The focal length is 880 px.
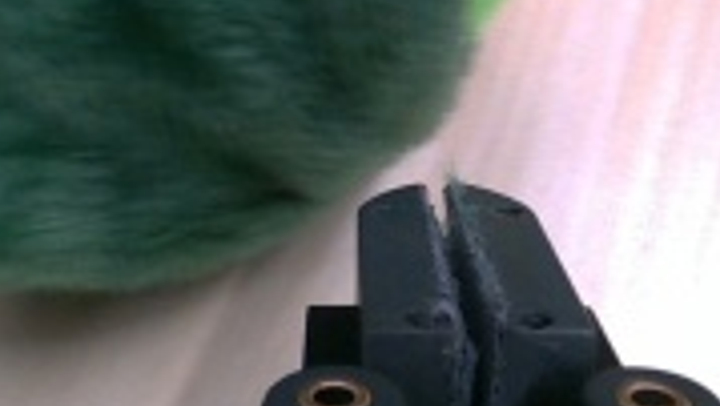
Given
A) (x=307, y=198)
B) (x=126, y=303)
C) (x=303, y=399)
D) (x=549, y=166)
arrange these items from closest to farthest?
(x=303, y=399)
(x=307, y=198)
(x=126, y=303)
(x=549, y=166)

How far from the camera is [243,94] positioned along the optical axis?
0.096 m

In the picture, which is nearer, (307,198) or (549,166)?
(307,198)

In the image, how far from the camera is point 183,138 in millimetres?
106

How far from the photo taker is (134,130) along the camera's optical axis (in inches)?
4.18

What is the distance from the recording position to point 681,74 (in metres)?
0.173

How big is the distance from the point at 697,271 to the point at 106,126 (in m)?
0.102

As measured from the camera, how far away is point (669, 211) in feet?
0.514

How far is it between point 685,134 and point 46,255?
117 mm

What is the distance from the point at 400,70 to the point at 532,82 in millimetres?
80

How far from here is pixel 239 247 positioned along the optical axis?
0.119 m

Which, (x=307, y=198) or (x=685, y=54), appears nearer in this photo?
(x=307, y=198)

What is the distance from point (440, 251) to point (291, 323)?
0.055m

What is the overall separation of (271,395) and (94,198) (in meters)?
0.049

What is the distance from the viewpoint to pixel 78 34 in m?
0.100

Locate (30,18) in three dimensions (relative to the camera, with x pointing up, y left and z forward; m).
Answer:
(0.021, 0.038, 0.100)

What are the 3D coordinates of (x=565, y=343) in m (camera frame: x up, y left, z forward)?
(-0.012, -0.018, 0.076)

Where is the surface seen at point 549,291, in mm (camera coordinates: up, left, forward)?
(-8, -18, 82)

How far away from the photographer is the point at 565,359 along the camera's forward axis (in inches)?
3.01

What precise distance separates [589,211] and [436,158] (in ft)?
0.094

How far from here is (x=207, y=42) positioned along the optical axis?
9.3 cm

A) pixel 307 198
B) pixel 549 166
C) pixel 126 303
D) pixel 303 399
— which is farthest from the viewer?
pixel 549 166

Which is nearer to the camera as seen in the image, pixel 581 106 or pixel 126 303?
pixel 126 303
